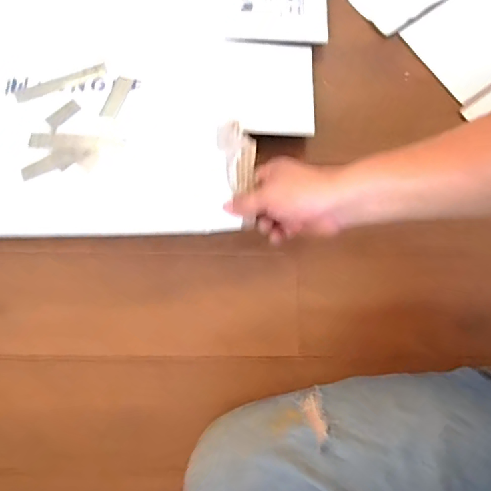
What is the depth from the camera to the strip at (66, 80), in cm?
60.0
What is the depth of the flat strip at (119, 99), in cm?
58.4
